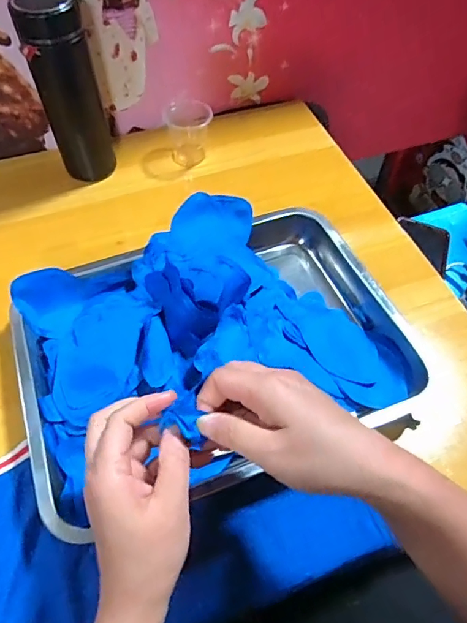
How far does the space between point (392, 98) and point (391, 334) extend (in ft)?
3.382

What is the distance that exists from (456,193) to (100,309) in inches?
40.87

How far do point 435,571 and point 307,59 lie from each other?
54.75 inches

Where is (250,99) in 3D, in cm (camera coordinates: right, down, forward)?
(2.9, -35.7, 76.9)

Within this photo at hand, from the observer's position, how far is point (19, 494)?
395mm

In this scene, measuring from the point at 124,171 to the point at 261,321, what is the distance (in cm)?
34.8

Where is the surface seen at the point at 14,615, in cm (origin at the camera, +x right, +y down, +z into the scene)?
(-16.1, 22.4, 34.4)

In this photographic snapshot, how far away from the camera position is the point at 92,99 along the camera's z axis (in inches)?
22.82

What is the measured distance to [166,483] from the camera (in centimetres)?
28.3

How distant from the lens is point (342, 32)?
1.258 meters

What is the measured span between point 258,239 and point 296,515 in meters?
0.326

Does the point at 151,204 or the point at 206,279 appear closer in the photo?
the point at 206,279

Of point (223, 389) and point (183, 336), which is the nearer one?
point (223, 389)

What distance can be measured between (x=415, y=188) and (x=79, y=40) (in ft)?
3.484

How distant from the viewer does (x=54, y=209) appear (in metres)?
0.623

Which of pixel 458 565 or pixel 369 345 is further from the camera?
pixel 369 345

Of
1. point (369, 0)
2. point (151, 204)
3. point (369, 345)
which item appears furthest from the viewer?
point (369, 0)

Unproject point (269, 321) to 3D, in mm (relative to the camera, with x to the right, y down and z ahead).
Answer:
(36, 10, 464)

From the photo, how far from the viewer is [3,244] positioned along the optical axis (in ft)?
1.916

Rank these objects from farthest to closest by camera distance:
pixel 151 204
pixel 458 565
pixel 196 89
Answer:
pixel 196 89
pixel 151 204
pixel 458 565

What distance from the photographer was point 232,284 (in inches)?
17.61

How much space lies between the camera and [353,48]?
1.271 metres

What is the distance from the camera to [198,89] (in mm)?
713
